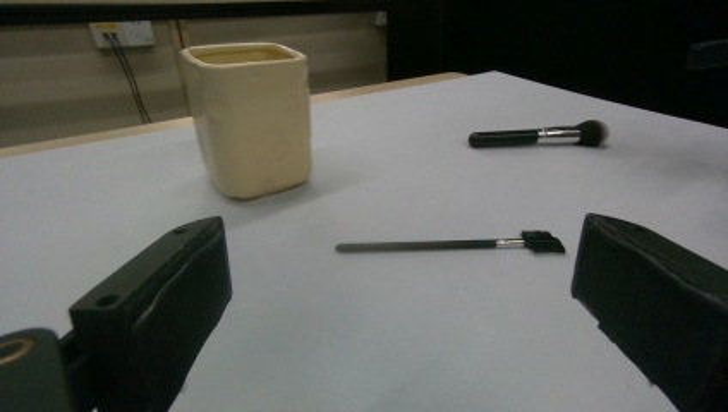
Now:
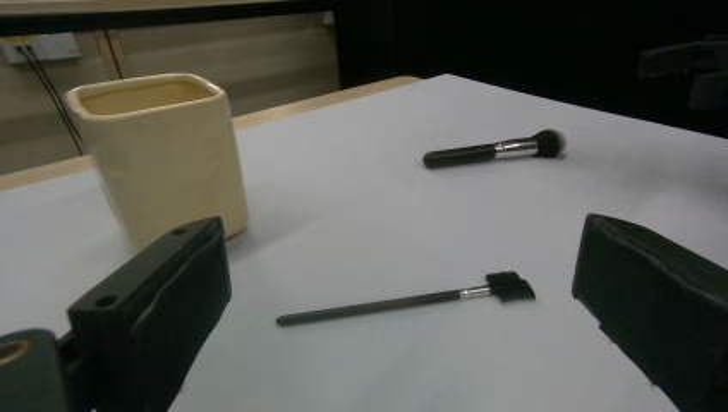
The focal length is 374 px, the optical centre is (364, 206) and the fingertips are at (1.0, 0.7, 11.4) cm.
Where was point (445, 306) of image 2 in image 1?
[482, 251]
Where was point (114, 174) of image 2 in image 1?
[215, 115]
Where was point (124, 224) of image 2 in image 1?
[215, 162]
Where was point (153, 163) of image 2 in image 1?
[246, 110]
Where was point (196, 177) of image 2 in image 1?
[276, 127]
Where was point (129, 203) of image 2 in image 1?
[222, 143]
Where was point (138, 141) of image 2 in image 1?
[238, 89]
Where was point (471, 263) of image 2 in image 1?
[507, 221]
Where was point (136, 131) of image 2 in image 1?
[238, 79]
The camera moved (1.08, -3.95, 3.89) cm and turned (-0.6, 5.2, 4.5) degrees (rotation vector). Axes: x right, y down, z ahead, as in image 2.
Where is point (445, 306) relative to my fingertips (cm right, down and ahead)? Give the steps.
Same point in image 1: (482, 251)
Lens distortion: small
With the camera's turn undone = (482, 251) rotated by (0.6, -5.2, -4.5) degrees = (448, 238)
Shift in y = 238 - 306 = -68 px
Pixels from centre = 238 - 206 = 32 px
Depth = (focal length * move down - pixels from centre * move ahead) / shift = (374 * (-3.95) - 32 * 3.89) / (-68) = (-1477.3 - 124.48) / (-68) = -1601.78 / (-68) = 23.6 cm
Right of the camera = (x - centre x) * depth / focal length = (445 - 364) * 23.6 / 374 = 5.1 cm
Down from the camera = (y - centre y) * depth / focal length = (306 - 206) * 23.6 / 374 = 6.3 cm
Offset = (right, down, depth) - fingertips = (5.1, 6.3, 23.6) - (1.0, 0.7, 11.4) = (4.1, 5.6, 12.2) cm
Between the fingers? no
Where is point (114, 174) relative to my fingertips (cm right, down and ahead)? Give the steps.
Same point in image 1: (215, 115)
Lens distortion: small
With the camera's turn undone = (215, 115) rotated by (0.6, -5.2, -4.5) degrees = (166, 121)
Shift in y = 121 - 174 = -53 px
Pixels from centre = 121 - 206 = -85 px
Depth = (focal length * move down - pixels from centre * move ahead) / shift = (374 * (-3.95) - (-85) * 3.89) / (-53) = (-1477.3 - (-330.65)) / (-53) = -1146.65 / (-53) = 21.6 cm
Right of the camera: about -14.6 cm
Down from the camera: about -1.9 cm
Offset = (right, down, depth) - fingertips = (-14.6, -1.9, 21.6) - (1.0, 0.7, 11.4) = (-15.6, -2.6, 10.2) cm
Between the fingers? no
